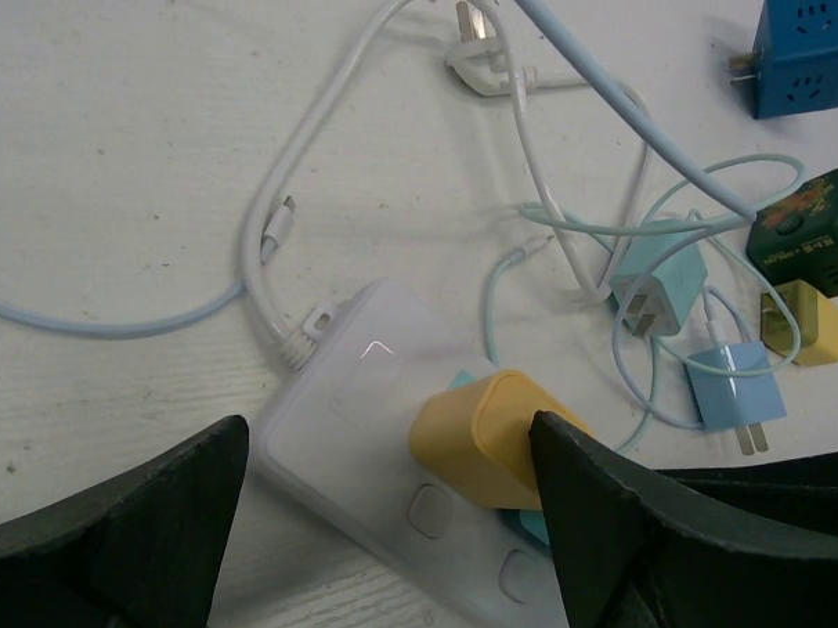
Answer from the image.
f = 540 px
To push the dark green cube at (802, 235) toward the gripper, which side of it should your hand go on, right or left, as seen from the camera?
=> right
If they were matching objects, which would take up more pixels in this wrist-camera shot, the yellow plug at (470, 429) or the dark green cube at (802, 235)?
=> the yellow plug
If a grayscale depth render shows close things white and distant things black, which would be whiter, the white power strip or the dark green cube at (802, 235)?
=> the white power strip
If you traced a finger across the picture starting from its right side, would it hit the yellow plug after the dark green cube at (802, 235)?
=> yes
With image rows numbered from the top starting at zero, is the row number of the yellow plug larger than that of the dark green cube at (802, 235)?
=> yes
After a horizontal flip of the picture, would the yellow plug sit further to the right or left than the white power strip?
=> left
